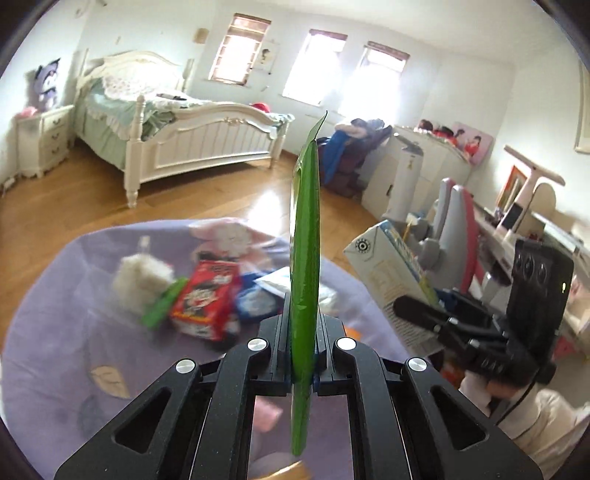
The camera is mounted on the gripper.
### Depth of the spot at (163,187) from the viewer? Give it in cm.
Roughly 145.2 centimeters.

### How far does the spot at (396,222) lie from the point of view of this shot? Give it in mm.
Roughly 685 millimeters.

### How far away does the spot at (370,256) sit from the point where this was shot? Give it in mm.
Roughly 173 millimeters.

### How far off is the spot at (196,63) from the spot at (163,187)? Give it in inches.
Roughly 107.0 inches.

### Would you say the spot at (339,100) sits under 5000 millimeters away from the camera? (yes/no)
Yes.

